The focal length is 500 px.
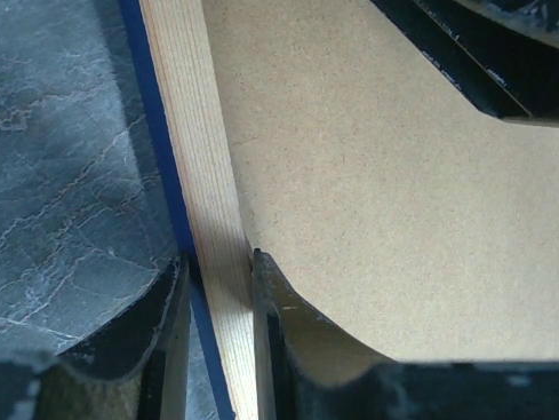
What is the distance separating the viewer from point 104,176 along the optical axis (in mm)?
132

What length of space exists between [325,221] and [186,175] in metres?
0.06

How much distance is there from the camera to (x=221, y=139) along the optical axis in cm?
12.8

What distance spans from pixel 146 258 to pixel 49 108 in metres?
0.05

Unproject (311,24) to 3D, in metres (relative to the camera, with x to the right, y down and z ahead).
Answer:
(0.009, -0.055, 0.147)

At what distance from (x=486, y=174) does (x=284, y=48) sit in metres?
0.11

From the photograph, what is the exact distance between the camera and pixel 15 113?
11.6 centimetres

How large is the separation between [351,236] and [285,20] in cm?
7.8

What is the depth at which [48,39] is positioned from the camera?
0.12m

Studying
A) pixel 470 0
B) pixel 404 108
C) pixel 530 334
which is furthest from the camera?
pixel 530 334

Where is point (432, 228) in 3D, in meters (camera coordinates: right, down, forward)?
(0.059, 0.007, 0.201)

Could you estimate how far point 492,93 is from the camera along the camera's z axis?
0.12 meters

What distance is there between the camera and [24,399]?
0.03 meters

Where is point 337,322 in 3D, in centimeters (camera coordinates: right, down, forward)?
(2.1, 4.2, 18.9)

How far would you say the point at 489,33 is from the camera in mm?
99

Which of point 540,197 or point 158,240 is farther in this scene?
point 540,197

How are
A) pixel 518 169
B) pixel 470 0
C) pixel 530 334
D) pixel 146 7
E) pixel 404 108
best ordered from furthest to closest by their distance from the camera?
1. pixel 530 334
2. pixel 518 169
3. pixel 404 108
4. pixel 146 7
5. pixel 470 0

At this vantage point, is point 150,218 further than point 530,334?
No

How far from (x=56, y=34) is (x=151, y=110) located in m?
0.03

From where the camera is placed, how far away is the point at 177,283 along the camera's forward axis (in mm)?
118

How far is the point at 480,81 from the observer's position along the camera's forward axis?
0.12 meters

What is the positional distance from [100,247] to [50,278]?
16mm

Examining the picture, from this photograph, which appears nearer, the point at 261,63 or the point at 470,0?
the point at 470,0
